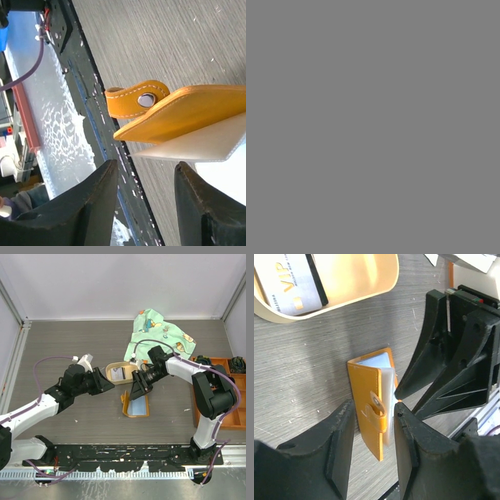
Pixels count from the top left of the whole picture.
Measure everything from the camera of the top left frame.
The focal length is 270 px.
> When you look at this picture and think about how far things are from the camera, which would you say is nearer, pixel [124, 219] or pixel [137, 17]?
pixel [137, 17]
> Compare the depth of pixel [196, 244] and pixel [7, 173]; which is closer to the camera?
pixel [196, 244]
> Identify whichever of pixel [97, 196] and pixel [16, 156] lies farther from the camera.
pixel [16, 156]
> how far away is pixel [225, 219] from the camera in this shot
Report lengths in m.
0.07 m
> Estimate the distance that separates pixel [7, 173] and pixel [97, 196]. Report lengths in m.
1.08 m
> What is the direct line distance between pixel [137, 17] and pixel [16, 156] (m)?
0.91 m
